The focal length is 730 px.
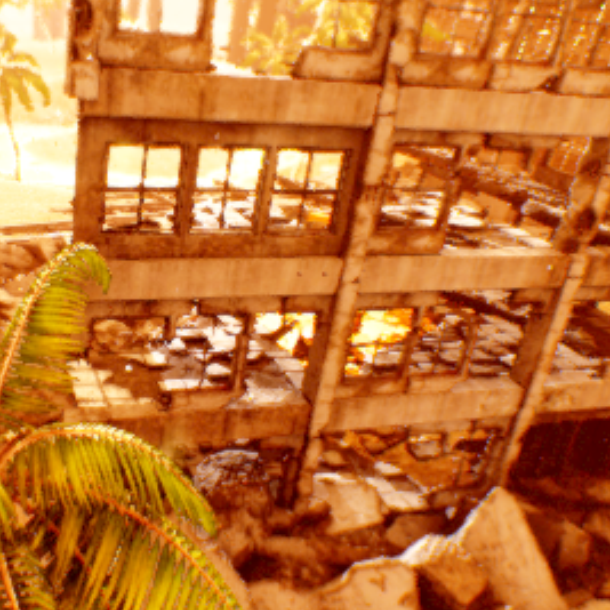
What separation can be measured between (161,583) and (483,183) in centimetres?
1647

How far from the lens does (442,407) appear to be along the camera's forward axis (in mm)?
16123

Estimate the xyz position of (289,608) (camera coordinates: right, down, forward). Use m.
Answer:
(-0.45, 5.49, 13.74)

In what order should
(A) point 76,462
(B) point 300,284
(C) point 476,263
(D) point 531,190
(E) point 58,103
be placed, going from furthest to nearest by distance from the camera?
(E) point 58,103 → (D) point 531,190 → (C) point 476,263 → (B) point 300,284 → (A) point 76,462

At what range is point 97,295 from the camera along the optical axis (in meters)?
11.4

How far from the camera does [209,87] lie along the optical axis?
35.6 feet

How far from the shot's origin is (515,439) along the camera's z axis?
17460 mm

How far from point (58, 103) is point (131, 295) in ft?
204

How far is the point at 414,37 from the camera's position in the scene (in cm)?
1223

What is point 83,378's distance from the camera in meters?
13.6

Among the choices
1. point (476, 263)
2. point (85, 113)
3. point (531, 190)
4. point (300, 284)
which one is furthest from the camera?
point (531, 190)

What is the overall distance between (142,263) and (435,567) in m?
8.15

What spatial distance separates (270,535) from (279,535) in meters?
0.19

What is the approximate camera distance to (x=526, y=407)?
17.1 metres

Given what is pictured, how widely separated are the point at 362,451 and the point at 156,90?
12301mm

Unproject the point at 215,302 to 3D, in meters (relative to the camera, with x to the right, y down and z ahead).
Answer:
(-1.64, -0.07, 12.65)

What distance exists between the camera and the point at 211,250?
40.0 feet

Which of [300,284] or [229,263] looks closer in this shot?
[229,263]

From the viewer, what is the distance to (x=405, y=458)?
19758mm

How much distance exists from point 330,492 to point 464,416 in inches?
130

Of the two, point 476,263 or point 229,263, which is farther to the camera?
point 476,263

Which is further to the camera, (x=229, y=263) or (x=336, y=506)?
(x=336, y=506)

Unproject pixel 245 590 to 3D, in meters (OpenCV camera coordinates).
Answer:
(-1.17, 4.97, 13.06)
